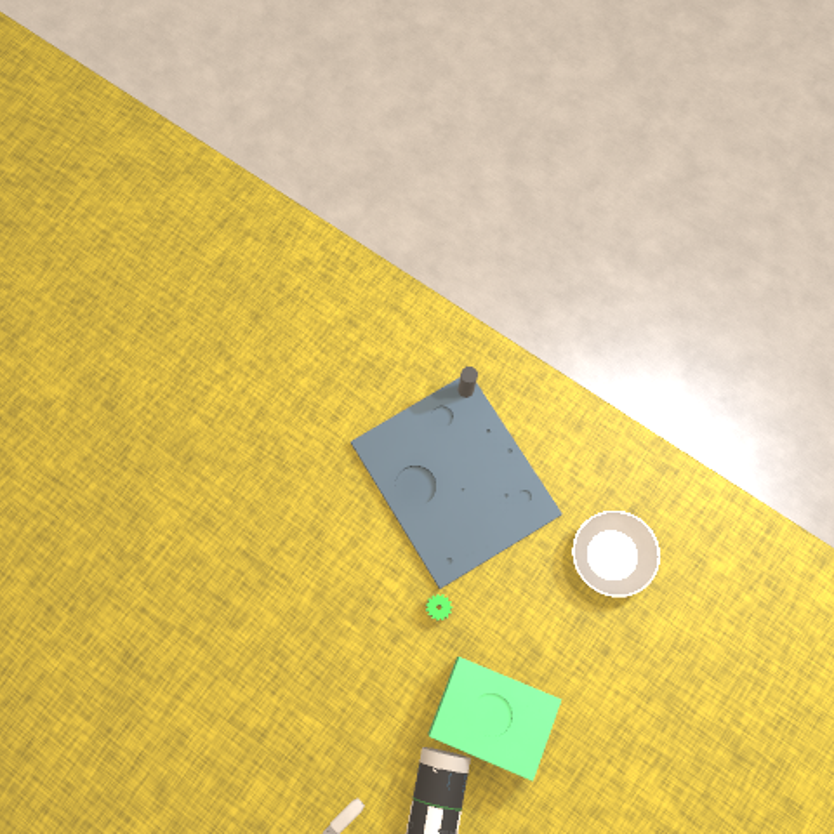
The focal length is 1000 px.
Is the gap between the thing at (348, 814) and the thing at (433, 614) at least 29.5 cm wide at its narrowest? No.
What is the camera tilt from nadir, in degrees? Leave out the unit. 14
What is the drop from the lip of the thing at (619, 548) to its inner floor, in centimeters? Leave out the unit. 2.1
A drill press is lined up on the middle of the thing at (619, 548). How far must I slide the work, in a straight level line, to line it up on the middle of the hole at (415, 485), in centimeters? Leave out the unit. 23.9
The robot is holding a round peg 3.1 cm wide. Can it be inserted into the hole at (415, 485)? Yes.
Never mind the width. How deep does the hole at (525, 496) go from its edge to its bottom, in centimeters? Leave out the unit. 0.3
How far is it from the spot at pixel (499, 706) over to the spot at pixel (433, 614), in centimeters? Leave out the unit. 12.3
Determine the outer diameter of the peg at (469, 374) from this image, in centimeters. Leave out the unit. 1.9
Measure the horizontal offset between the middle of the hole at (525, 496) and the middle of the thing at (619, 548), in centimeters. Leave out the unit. 11.9
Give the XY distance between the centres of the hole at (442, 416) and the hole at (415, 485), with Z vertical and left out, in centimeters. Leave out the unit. 8.9
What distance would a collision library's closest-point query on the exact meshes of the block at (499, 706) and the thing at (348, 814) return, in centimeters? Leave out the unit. 10.3
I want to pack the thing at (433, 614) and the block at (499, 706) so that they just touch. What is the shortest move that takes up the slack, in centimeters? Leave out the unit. 4.3
